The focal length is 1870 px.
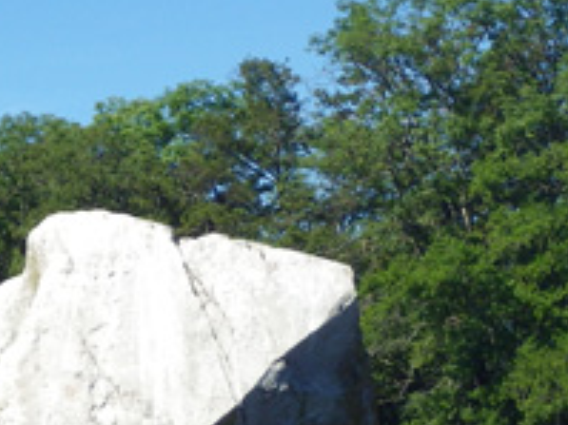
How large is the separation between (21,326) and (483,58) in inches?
1119

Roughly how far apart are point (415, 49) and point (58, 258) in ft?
88.7

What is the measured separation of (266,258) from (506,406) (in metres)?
19.4

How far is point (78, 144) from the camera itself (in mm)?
52084

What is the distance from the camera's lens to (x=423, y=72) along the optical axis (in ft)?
166

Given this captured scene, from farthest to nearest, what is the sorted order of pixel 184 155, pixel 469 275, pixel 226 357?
pixel 184 155
pixel 469 275
pixel 226 357

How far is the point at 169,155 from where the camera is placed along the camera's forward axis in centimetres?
5421

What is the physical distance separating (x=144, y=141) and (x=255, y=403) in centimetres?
3362

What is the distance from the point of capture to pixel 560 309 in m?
43.0

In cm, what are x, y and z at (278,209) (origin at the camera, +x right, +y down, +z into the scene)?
(-16, -7, 5004)

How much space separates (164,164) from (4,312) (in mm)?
27443

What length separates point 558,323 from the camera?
43345mm

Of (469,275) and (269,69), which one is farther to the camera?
(269,69)

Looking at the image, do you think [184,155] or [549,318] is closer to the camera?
[549,318]

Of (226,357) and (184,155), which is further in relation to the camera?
(184,155)

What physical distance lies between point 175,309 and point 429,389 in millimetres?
21803

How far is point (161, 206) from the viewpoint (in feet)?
159

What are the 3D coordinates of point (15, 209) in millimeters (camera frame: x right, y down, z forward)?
(-6885, -79, 47681)

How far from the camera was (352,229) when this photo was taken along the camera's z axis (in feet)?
161

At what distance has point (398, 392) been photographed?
44.7m

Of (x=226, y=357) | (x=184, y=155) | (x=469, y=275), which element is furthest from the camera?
(x=184, y=155)

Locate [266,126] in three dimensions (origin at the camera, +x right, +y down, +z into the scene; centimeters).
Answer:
(-50, -241, 5305)

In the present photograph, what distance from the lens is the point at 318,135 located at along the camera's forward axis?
51188 mm
